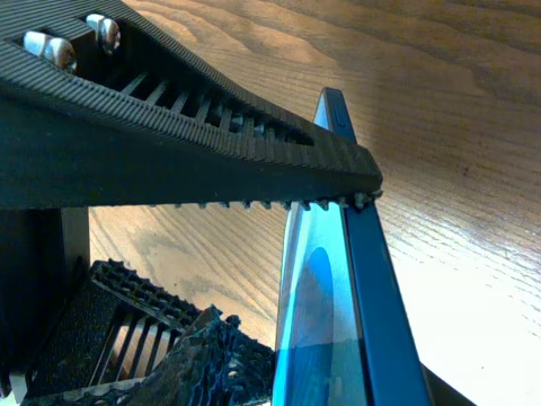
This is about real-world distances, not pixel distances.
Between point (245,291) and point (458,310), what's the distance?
15.5 cm

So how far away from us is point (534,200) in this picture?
15.9 cm

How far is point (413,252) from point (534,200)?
6.0 cm

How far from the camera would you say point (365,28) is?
21.3 cm

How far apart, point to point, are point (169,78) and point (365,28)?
17.1 cm

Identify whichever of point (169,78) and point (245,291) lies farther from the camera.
point (245,291)

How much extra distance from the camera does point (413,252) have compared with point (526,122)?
3.5 cm

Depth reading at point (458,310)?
18.0 cm

